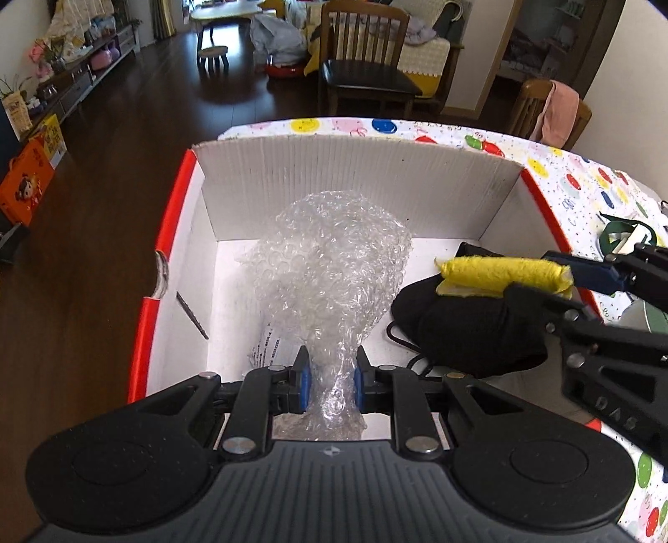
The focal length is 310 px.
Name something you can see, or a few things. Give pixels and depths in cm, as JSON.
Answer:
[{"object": "rolled yellow cloth", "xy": [501, 272], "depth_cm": 15.4}, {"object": "wooden chair", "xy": [368, 62], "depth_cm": 133.6}]

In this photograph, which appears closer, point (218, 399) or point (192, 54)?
point (218, 399)

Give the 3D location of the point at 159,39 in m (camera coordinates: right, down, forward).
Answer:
(-2.309, -3.230, 2.765)

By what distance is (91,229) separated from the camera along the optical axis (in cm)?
115.6

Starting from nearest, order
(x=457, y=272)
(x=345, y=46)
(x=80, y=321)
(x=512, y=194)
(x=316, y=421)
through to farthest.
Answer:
(x=316, y=421) < (x=457, y=272) < (x=512, y=194) < (x=80, y=321) < (x=345, y=46)

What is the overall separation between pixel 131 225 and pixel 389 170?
1.354 metres

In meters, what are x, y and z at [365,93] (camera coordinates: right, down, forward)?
(0.148, -0.816, 1.191)

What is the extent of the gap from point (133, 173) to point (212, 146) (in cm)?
158.5

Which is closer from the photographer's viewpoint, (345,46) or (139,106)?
(345,46)

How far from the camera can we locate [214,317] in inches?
9.69

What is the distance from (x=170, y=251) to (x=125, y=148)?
1.918 metres

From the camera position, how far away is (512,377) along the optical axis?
231mm

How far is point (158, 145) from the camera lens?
1496 mm

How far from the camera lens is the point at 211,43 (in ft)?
8.070

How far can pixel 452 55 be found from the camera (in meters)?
1.446

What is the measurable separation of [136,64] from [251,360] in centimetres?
374.0

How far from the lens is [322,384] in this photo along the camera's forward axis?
4.78 inches

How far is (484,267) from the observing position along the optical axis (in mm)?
162
